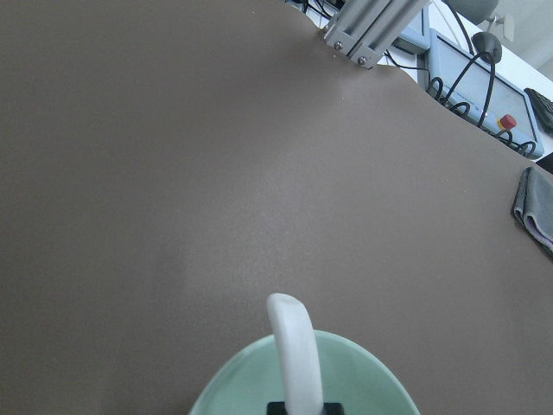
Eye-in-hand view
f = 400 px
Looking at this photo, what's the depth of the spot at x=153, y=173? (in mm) 266 mm
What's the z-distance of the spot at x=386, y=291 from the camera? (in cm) 31.5 cm
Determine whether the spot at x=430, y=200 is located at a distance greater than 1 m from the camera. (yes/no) no
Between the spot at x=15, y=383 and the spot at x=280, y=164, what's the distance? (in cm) 22.3 cm
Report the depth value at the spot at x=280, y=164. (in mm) 327 mm
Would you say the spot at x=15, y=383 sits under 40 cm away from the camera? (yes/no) yes
